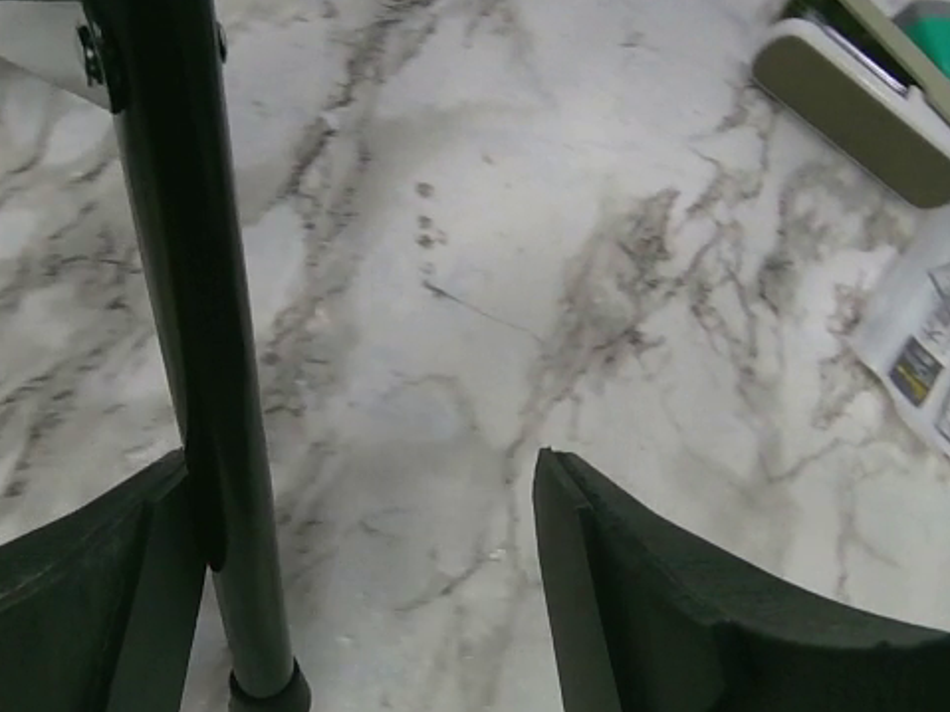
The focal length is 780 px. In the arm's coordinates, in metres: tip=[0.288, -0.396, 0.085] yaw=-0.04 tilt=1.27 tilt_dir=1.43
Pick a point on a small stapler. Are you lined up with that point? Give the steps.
Small stapler: at (835, 60)
Where the gripper would land if lowered straight down: (303, 531)
Offset right in the image ≈ 0.192 m
Offset up in the image ≈ 0.187 m
Image right, in the arm's axes = (cos(yaw), sin(yaw)) = (cos(-0.04), sin(-0.04)) = (0.999, -0.040)
Image up, in the arm's axes = (-sin(yaw), cos(yaw)) = (0.040, 0.999)
Move = offset right × image right + offset up × image up = 0.192 × (0.999, -0.040) + 0.187 × (0.040, 0.999) = (0.199, 0.179) m
Goal = tip + move = (0.288, -0.396) + (0.199, 0.179) = (0.487, -0.217) m
Distance to move = √(0.199² + 0.179²) = 0.268 m
Lined up (within 0.02 m)? 0.268 ≥ 0.02, so no
